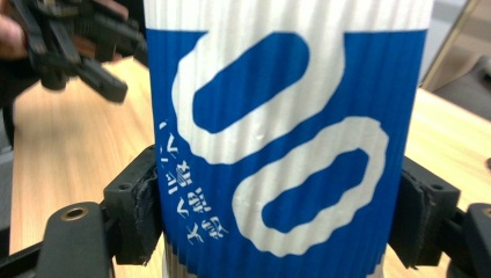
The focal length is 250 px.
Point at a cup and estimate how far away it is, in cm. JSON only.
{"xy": [284, 144], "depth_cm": 4.9}
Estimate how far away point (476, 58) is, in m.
1.57
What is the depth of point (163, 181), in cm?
6.4
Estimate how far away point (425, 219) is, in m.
0.07
